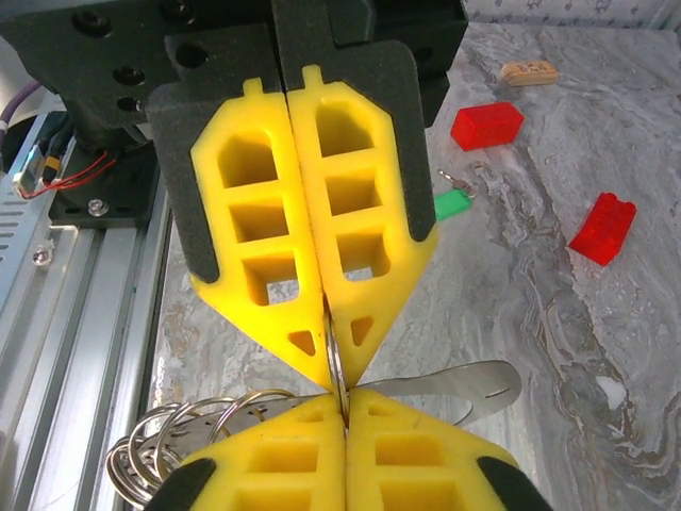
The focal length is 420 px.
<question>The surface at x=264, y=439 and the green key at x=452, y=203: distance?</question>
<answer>approximately 0.315 m</answer>
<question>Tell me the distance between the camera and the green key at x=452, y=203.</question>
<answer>approximately 0.356 m</answer>
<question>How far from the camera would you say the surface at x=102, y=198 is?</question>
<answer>approximately 0.316 m</answer>
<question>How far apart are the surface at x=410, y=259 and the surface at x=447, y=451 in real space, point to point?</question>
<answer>approximately 0.036 m</answer>
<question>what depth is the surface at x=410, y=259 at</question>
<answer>approximately 0.085 m</answer>
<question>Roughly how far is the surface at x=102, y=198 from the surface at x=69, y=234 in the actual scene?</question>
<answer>approximately 0.035 m</answer>
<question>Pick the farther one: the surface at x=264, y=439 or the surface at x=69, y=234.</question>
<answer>the surface at x=69, y=234</answer>
